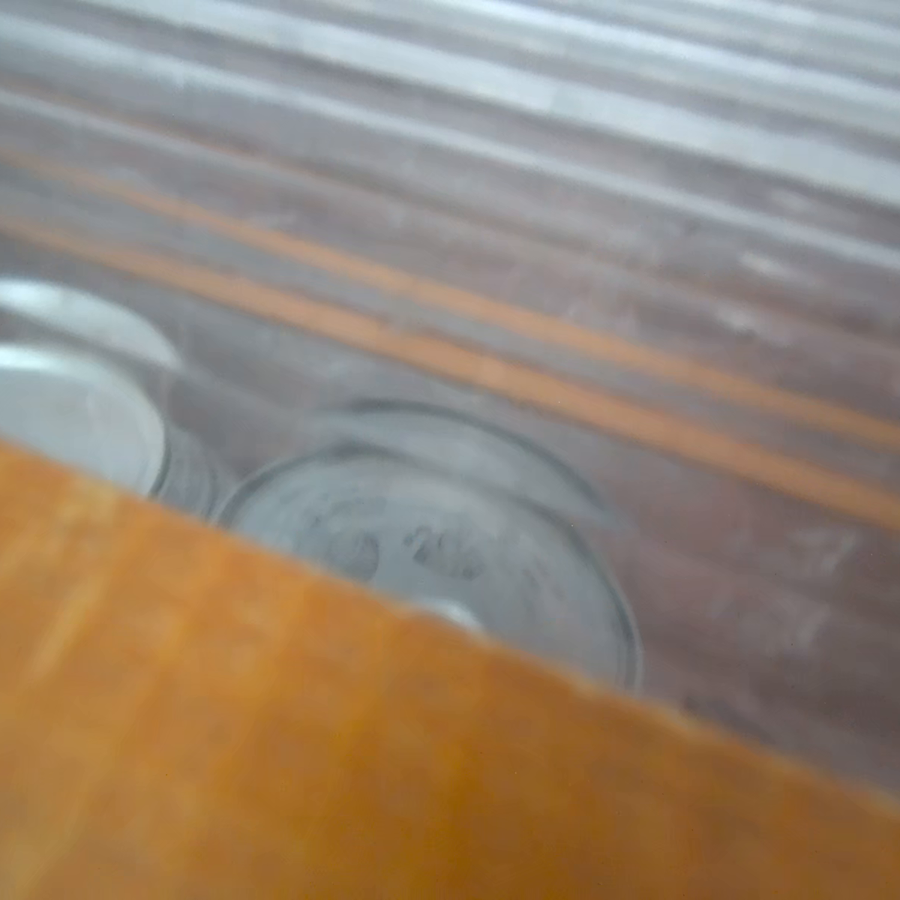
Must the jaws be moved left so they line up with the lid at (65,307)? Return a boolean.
True
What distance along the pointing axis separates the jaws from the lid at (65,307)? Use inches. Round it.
The lid at (65,307): 7 inches.
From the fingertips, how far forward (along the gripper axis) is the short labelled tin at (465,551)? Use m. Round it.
About 0.09 meters, forward only.
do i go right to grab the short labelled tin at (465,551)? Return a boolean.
True
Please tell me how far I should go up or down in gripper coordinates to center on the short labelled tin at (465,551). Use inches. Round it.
The gripper should go 1 inch down.
